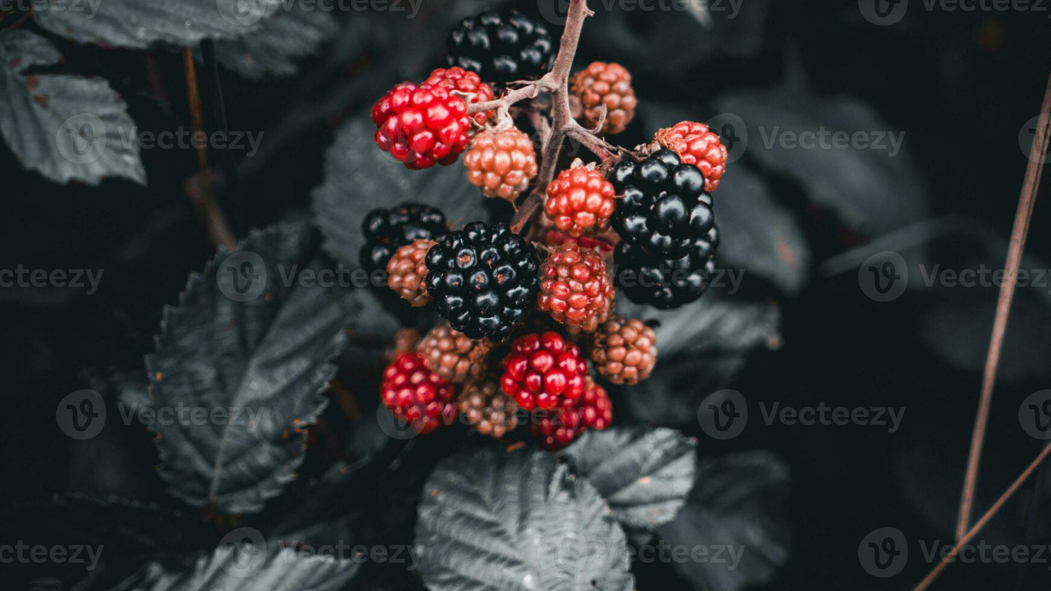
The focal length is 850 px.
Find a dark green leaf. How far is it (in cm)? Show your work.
Pixel: (245, 371)
Edges: (209, 503), (287, 224)
Apparent size = √((287 − 209)² + (503 − 224)²) = 290 px
True size ≈ 5.6 cm
Distance from the camera = focal length × true size / apparent size = 850 × 5.6 / 290 = 16.4 cm
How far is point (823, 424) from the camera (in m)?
0.230
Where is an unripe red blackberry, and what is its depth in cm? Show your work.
Pixel: (422, 125)
Edges: (372, 113), (467, 135)
Apparent size = √((467 − 372)² + (135 − 113)²) = 98 px
True size ≈ 1.4 cm
Distance from the camera = focal length × true size / apparent size = 850 × 1.4 / 98 = 12.1 cm
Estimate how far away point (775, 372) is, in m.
0.236
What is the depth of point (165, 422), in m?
0.161
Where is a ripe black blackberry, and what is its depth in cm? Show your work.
Pixel: (482, 279)
Edges: (474, 222), (493, 339)
Apparent size = √((493 − 474)² + (339 − 222)²) = 119 px
True size ≈ 1.8 cm
Distance from the camera = focal length × true size / apparent size = 850 × 1.8 / 119 = 12.9 cm
